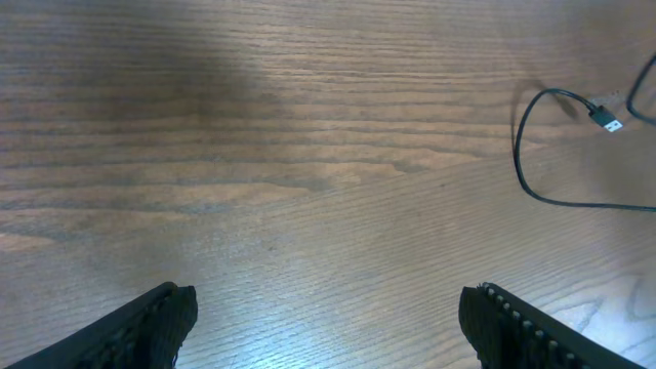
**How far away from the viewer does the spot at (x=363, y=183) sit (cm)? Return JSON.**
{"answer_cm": 27.4}

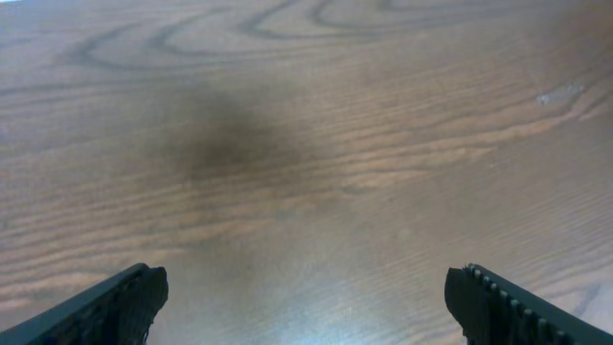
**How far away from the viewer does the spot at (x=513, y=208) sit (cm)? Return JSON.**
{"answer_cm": 36.0}

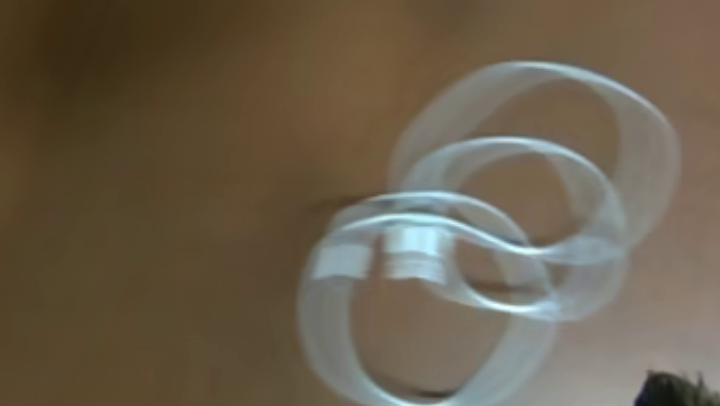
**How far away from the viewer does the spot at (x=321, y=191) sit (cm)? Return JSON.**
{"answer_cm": 36.5}

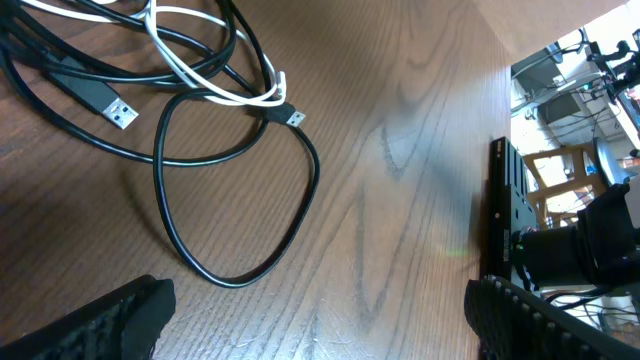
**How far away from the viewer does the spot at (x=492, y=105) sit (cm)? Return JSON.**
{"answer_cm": 56.4}

